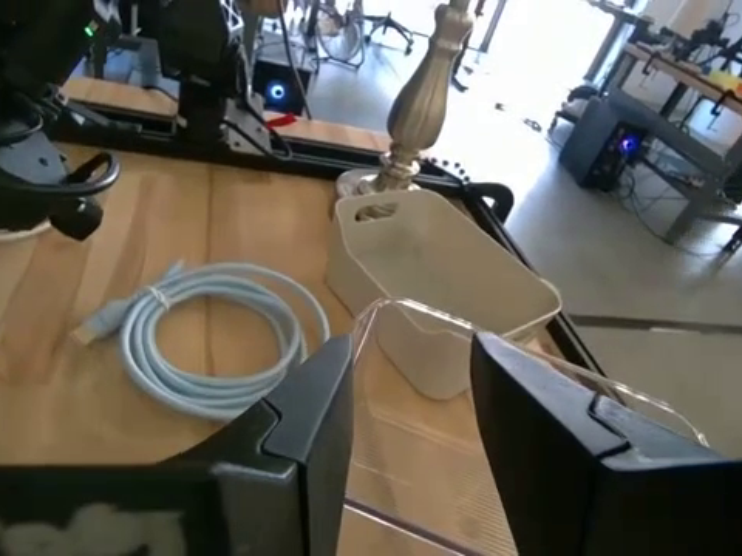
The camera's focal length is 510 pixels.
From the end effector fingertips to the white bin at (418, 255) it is 432 millimeters.
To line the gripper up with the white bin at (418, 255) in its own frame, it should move 33 millimeters to the right and 114 millimeters down.
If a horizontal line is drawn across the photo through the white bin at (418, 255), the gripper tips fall below it.
